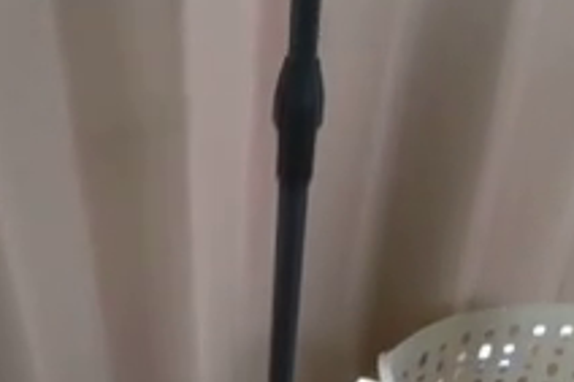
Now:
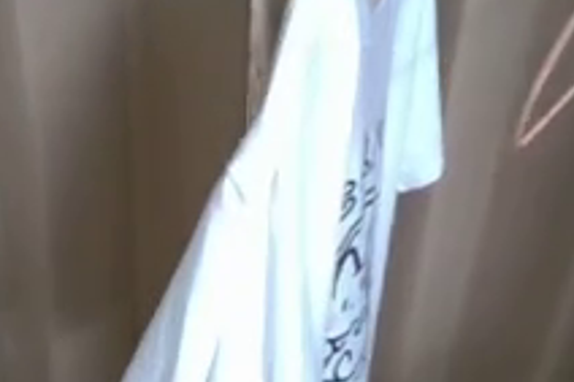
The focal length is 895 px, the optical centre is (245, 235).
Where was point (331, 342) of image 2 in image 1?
out of view
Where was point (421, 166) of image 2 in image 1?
out of view
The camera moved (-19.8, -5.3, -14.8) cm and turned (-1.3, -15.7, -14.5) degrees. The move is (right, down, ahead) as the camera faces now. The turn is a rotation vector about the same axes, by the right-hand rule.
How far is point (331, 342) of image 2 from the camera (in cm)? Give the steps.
Match in image 1: out of view, so can't triangulate
Depth by eye ≈ 76.2 cm
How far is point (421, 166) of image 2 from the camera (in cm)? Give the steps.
Match in image 1: out of view, so can't triangulate
Depth by eye ≈ 93.7 cm
